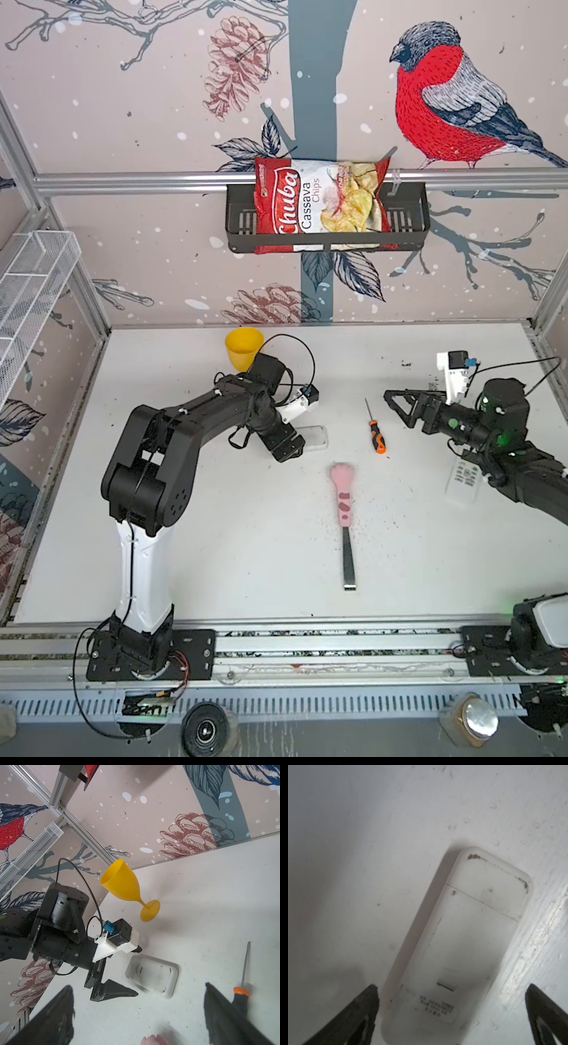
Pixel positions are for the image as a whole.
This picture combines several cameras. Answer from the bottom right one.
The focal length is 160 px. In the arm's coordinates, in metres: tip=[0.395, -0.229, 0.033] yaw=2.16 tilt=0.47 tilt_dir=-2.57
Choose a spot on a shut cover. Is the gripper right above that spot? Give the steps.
Shut cover: at (469, 954)
Spot straight below the gripper: (449, 985)
Error right in the image ≈ 0.013 m
Error up in the image ≈ 0.019 m
Image right, in the arm's axes = (cos(yaw), sin(yaw)) = (cos(2.16), sin(2.16)) = (-0.556, 0.831)
Image up, in the arm's axes = (-sin(yaw), cos(yaw)) = (-0.831, -0.556)
Move = error right · image right + error up · image up = 0.013 · (-0.556, 0.831) + 0.019 · (-0.831, -0.556) = (-0.023, 0.000) m
Goal = tip + move = (0.395, -0.229) + (-0.023, 0.000) = (0.372, -0.229) m
Length of the move = √((-0.023)² + 0.000²) = 0.023 m
Lined up (within 0.02 m)? 0.023 ≥ 0.02, so no
